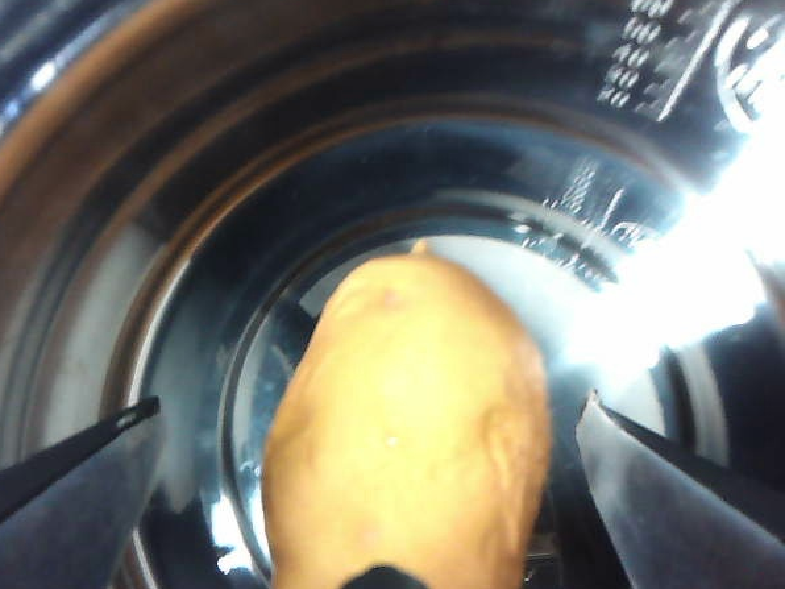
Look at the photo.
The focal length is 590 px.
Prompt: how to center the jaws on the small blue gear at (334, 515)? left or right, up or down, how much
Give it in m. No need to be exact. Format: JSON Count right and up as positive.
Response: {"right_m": null, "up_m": null}

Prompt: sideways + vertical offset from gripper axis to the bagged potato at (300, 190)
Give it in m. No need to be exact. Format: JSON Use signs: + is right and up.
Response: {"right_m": null, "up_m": null}

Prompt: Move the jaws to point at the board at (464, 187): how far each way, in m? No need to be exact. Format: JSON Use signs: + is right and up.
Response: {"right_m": null, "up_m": null}

